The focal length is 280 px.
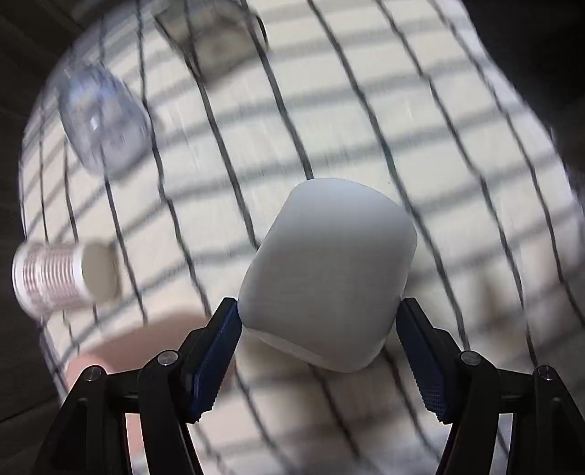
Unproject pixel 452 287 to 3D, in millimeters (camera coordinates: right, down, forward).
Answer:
(112, 36, 174)

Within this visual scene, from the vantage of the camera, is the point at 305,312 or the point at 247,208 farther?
the point at 247,208

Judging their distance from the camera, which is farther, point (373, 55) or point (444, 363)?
point (373, 55)

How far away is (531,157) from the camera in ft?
0.542

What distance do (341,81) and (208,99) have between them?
4.31 inches

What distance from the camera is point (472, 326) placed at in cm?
16.9

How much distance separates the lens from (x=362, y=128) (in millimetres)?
189

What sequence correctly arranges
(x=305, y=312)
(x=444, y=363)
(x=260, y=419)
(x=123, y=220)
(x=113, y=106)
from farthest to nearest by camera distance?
(x=123, y=220), (x=260, y=419), (x=113, y=106), (x=305, y=312), (x=444, y=363)

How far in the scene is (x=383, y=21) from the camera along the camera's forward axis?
7.42 inches

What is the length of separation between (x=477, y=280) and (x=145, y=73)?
34.9 cm

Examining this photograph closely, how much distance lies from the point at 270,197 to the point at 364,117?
90 mm

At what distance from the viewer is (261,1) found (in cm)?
20.6

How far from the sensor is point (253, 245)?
0.196 m

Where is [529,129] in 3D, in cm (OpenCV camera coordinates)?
(20.2, -9.3, 16.6)

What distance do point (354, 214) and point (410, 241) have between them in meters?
0.031

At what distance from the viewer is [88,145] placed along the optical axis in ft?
0.529

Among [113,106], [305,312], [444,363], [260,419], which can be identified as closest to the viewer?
[444,363]

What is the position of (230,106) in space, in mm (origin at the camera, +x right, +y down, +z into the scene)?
(-51, -103, 205)

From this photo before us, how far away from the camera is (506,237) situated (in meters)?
0.168

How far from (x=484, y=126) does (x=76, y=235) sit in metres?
0.380

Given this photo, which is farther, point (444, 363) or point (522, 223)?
point (522, 223)

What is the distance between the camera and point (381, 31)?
0.189 m

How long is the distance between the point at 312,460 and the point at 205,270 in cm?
18.0
